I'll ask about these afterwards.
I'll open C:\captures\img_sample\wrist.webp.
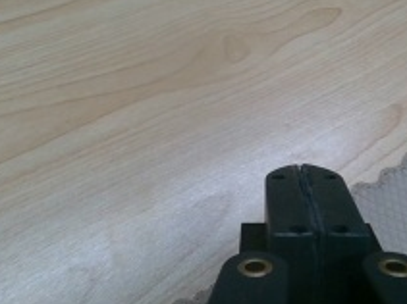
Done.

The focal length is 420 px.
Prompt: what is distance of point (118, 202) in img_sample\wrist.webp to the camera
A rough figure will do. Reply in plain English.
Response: 0.15 m, roughly.

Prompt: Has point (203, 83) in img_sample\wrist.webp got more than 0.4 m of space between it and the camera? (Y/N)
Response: N

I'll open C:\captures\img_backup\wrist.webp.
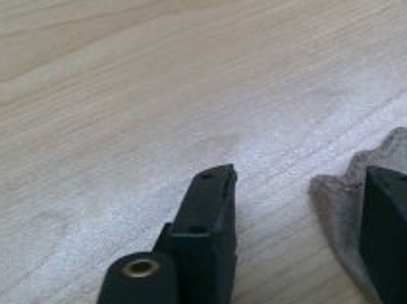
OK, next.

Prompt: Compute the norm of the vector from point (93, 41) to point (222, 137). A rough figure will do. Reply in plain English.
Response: approx 0.05 m

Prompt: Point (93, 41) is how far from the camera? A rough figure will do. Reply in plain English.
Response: Point (93, 41) sits about 0.14 m away.

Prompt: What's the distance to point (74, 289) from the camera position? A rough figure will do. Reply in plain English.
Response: The depth is 0.11 m.

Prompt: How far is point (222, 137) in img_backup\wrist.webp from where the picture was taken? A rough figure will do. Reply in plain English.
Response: Around 0.12 m.

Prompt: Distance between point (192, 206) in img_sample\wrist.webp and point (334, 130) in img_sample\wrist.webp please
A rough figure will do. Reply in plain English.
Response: Around 0.06 m, point to point.

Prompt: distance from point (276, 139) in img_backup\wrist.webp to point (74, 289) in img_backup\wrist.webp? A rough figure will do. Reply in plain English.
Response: Straight line: 0.07 m.

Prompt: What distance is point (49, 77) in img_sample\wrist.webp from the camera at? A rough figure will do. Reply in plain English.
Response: I'd say 0.17 m.

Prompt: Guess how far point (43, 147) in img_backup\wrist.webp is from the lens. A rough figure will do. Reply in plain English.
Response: The camera is 0.13 m from point (43, 147) in img_backup\wrist.webp.

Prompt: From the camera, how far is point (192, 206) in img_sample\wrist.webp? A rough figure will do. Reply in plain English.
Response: 0.15 m from the camera.

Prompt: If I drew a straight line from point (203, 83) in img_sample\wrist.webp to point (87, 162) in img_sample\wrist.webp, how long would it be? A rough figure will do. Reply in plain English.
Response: Best guess: 0.05 m.

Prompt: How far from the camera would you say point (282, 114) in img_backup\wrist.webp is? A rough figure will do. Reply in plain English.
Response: About 0.12 m.

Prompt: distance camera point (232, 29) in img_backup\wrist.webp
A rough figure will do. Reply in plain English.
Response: Around 0.14 m.

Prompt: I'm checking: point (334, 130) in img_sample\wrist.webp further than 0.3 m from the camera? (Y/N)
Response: N

